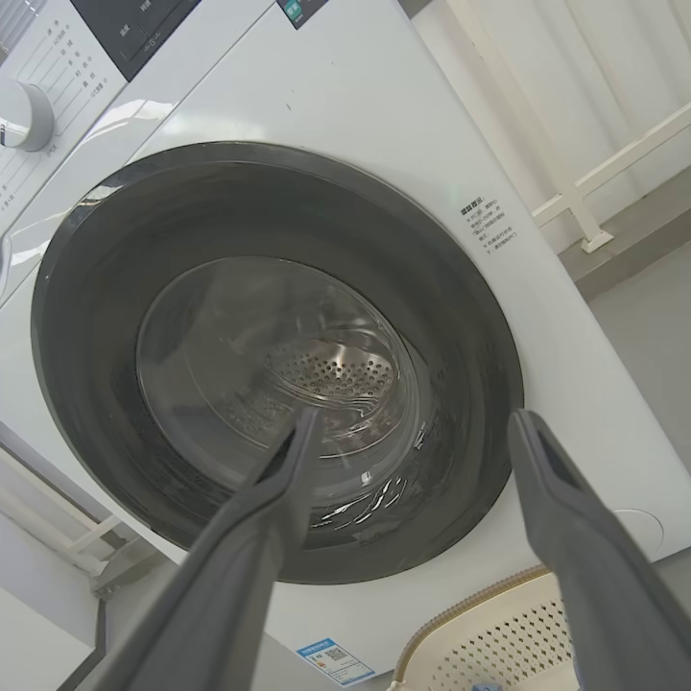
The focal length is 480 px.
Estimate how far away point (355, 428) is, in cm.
53.5
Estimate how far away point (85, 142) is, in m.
0.387
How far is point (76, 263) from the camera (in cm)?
39.5
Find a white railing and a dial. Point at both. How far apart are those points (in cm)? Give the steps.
White railing: at (574, 190), depth ≈ 116.6 cm
Dial: at (19, 118), depth ≈ 37.2 cm
Offset across the image ≈ 76.1 cm
Depth offset = 116.6 - 37.2 = 79.4 cm
Distance = √(offset across the image² + depth offset²) = √(76.1² + 79.4²) = 110.0 cm
